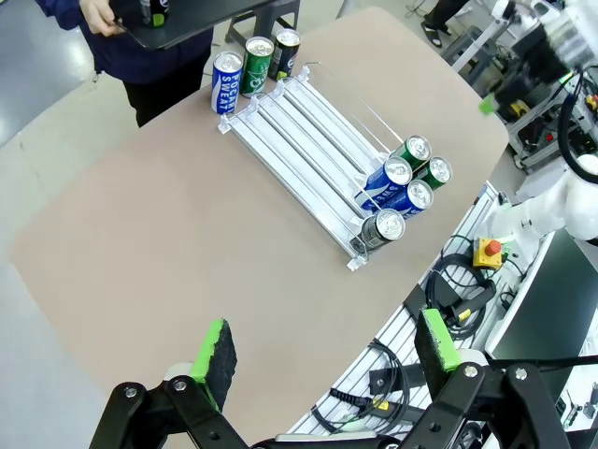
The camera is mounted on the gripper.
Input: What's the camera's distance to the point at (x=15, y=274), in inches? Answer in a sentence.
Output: The range from the camera to the point at (x=15, y=274) is 45.7 inches.
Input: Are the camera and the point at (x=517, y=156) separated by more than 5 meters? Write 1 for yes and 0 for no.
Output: 0
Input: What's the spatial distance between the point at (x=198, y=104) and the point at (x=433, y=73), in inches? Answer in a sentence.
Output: A straight line from the point at (x=198, y=104) to the point at (x=433, y=73) would be 25.9 inches long.
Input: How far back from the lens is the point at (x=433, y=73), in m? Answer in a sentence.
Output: The point at (x=433, y=73) has a depth from the camera of 0.850 meters.
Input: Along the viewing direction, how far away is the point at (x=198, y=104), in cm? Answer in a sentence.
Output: Relative to the camera, the point at (x=198, y=104) sits at a depth of 63.6 centimeters.
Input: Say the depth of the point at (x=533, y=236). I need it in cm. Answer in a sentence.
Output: From where the picture was taken, the point at (x=533, y=236) is about 77.9 centimeters away.
